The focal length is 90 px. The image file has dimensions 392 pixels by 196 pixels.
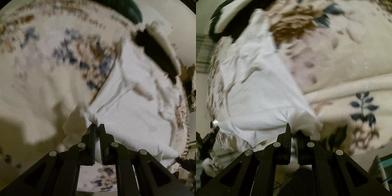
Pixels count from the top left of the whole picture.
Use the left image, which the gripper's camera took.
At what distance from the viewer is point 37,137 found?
0.125m

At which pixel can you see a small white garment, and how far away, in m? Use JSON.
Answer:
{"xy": [137, 108], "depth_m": 0.219}

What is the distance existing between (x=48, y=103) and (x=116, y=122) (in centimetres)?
14.1

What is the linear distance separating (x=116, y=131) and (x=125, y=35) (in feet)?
1.432

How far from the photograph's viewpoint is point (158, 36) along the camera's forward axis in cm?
28.5

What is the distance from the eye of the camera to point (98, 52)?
242 millimetres

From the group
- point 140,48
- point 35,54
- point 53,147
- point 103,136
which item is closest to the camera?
point 103,136

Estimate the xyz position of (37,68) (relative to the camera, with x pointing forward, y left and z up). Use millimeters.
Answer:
(152, 122, 61)

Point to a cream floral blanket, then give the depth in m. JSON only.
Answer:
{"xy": [24, 78], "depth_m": 0.137}

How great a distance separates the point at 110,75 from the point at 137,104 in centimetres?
10.2

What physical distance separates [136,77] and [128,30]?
0.424 meters

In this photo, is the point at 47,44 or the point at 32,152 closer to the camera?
the point at 32,152

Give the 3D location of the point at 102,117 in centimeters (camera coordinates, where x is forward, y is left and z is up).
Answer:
(18.1, -1.0, -3.9)

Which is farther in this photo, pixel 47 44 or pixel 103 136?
pixel 47 44

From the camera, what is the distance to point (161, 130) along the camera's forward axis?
0.775 ft

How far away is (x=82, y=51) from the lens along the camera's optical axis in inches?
8.55

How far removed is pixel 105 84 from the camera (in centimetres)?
20.0

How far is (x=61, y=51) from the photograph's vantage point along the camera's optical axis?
0.188m

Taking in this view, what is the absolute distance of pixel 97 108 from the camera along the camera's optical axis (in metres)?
0.180
